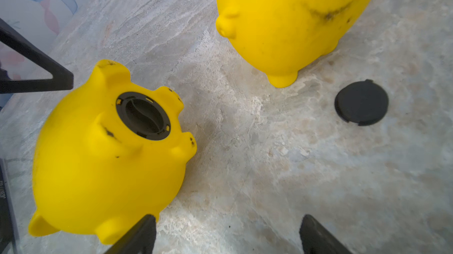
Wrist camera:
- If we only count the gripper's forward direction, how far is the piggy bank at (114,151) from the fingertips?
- 1.8 cm
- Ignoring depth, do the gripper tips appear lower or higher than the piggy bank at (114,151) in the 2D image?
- lower
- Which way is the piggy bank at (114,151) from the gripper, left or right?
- left
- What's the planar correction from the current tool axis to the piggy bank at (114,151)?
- left 6.7 cm; up 3.4 cm
